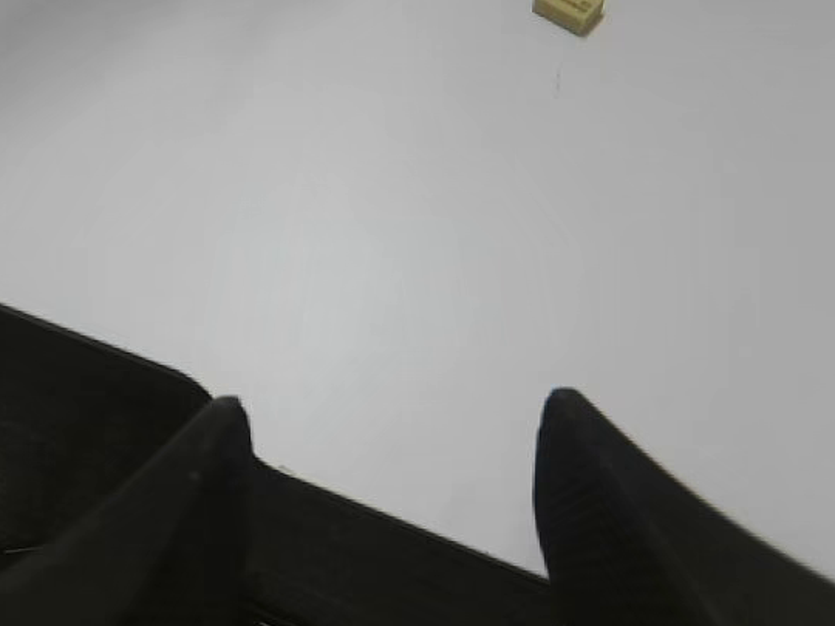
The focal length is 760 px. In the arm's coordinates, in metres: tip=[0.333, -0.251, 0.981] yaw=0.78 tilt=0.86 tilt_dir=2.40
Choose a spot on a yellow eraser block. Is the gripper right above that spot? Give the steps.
Yellow eraser block: at (568, 2)
Where the gripper would land: (434, 616)
Gap right in the image ≈ 0.085 m
Gap up in the image ≈ 0.273 m
Image right, in the arm's axes = (cos(yaw), sin(yaw)) = (cos(0.78), sin(0.78)) = (0.711, 0.703)
Image up, in the arm's axes = (-sin(yaw), cos(yaw)) = (-0.703, 0.711)
Move = gap right * image right + gap up * image up = 0.085 * (0.711, 0.703) + 0.273 * (-0.703, 0.711) = (-0.131, 0.254) m
Target = tip + move = (0.333, -0.251) + (-0.131, 0.254) = (0.202, 0.003) m
Distance to move = sqrt((-0.131)^2 + 0.254^2) = 0.286 m
Lined up (within 0.02 m)? 0.286 >= 0.02, so no
